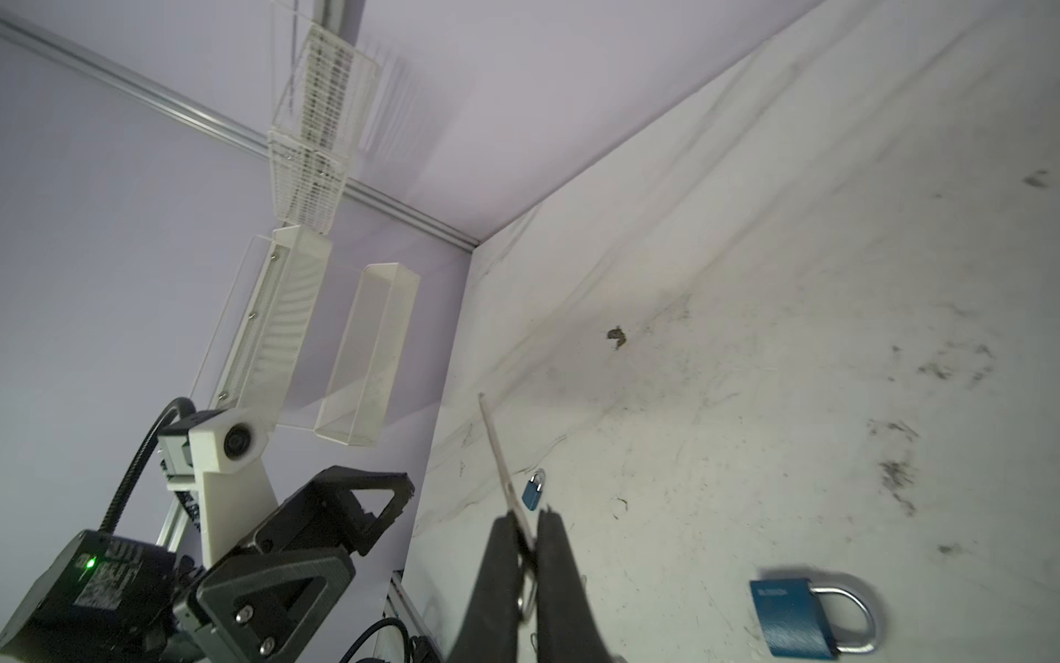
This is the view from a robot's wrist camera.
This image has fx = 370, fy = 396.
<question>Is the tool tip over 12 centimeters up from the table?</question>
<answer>Yes.</answer>
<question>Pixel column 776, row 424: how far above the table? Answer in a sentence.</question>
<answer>It's 0.0 centimeters up.</answer>
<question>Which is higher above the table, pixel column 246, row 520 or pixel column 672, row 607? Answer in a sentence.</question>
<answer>It's pixel column 246, row 520.</answer>
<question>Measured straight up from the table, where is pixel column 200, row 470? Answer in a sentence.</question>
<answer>It's 33.4 centimeters up.</answer>
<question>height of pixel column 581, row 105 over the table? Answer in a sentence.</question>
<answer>It's 6.8 centimeters up.</answer>
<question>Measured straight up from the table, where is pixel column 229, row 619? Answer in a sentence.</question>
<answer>Its height is 29.6 centimeters.</answer>
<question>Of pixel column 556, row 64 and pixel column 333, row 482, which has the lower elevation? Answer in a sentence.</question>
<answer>It's pixel column 556, row 64.</answer>
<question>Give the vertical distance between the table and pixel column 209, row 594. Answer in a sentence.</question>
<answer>It's 30.9 centimeters up.</answer>
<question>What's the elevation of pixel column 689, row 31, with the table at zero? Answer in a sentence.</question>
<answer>Its height is 4.8 centimeters.</answer>
